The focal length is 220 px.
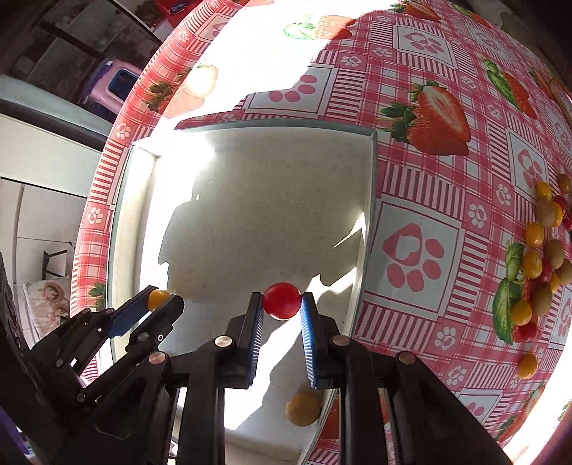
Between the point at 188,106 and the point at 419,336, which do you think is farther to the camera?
the point at 188,106

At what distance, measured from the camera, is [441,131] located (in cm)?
12.4

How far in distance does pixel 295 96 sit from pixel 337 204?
0.11 meters

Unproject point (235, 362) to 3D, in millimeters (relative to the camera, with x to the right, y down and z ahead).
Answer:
(-16, 42, 69)

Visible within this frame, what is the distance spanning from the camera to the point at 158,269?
0.18 metres

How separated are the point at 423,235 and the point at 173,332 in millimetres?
218

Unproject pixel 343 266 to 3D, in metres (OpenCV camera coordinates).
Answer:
(0.040, 0.014, 0.138)

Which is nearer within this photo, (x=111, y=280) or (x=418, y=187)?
(x=418, y=187)

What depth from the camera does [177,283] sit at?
0.17 m

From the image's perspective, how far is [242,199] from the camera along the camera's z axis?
0.16 m

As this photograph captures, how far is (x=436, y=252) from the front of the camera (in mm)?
124

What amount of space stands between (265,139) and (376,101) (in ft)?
0.33

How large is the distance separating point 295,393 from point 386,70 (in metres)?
0.29

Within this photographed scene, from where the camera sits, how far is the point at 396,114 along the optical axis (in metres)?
0.14

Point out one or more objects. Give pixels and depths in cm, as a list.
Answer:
- glossy red tomato (282,300): 11.5 cm

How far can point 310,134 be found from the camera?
0.13 meters

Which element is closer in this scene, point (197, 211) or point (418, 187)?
point (418, 187)

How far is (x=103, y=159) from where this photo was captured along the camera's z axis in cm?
15.5
